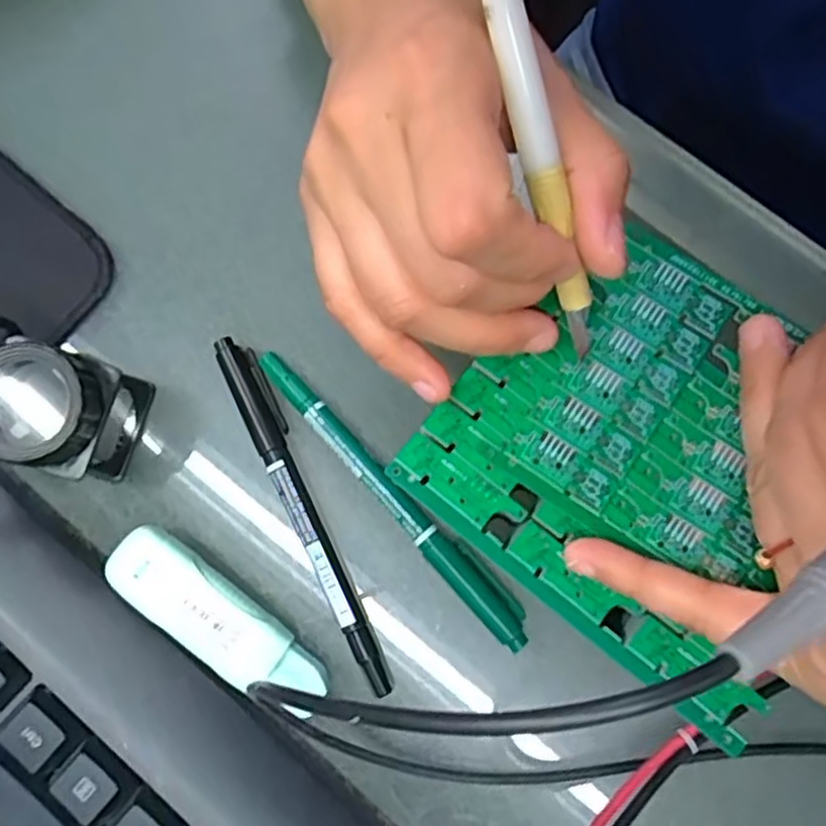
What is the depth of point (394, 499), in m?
0.260
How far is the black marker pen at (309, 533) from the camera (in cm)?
26.2
